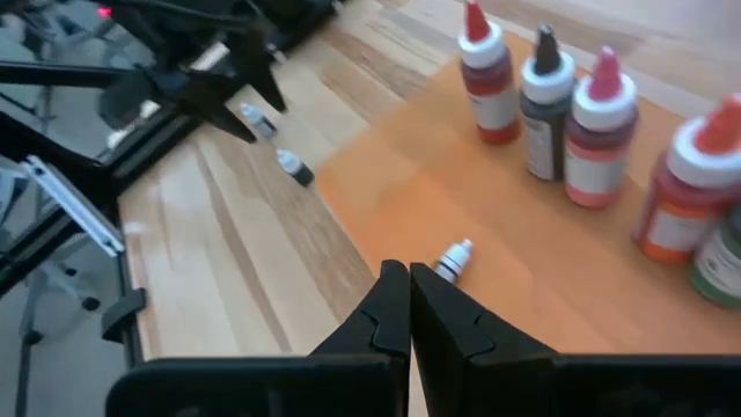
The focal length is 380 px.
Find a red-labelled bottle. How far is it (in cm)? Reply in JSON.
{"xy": [484, 51], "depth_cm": 24.0}
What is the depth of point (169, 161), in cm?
52.3
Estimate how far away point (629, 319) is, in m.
0.22
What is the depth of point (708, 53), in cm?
27.8
